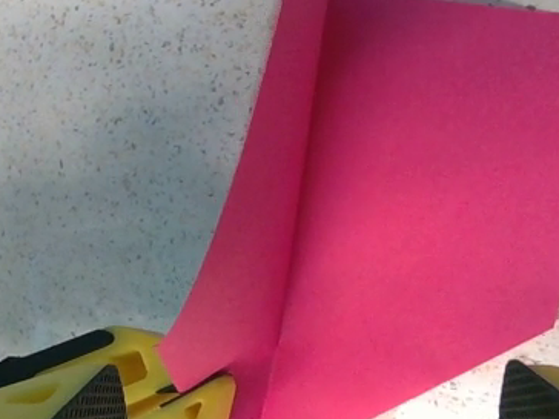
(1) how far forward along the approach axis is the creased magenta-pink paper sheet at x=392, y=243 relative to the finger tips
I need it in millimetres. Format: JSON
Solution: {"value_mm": 116}
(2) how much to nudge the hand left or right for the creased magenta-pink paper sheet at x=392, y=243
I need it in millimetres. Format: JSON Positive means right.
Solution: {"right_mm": 30}
